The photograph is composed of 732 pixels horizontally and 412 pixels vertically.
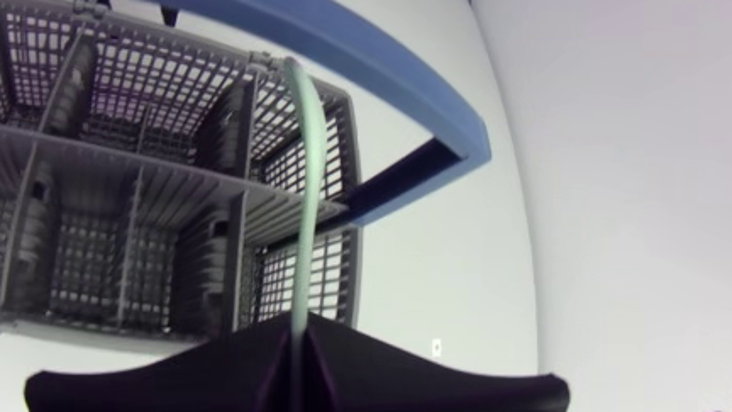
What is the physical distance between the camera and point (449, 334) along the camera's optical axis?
0.41m

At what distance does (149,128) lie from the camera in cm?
23.7

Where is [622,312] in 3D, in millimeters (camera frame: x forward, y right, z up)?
(464, 388, -149)

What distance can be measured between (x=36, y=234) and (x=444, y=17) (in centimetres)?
70.8

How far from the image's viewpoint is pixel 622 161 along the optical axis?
1.657ft

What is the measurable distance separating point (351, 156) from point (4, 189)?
215mm

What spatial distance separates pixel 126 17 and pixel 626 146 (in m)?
0.64

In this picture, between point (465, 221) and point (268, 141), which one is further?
point (465, 221)

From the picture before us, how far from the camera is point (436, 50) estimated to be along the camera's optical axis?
0.58 meters

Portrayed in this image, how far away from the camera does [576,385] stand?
1.602ft

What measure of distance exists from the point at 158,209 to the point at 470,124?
17.5cm

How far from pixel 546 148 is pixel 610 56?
20.8cm

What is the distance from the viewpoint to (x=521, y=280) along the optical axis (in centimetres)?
55.1

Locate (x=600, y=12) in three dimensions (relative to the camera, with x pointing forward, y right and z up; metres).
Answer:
(0.540, 0.440, 0.344)

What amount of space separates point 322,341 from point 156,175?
0.13 metres

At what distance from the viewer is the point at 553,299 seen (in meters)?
0.56

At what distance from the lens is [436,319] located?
1.314 feet

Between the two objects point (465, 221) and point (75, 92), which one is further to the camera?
point (465, 221)

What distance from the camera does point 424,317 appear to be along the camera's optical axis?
39.0cm

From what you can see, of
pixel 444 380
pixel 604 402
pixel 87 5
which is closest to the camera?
pixel 444 380

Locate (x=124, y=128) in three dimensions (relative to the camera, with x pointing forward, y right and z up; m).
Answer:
(0.228, -0.167, 0.057)

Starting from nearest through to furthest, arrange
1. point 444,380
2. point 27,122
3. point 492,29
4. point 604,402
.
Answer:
point 444,380
point 27,122
point 604,402
point 492,29

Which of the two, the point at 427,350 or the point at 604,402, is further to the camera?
the point at 604,402
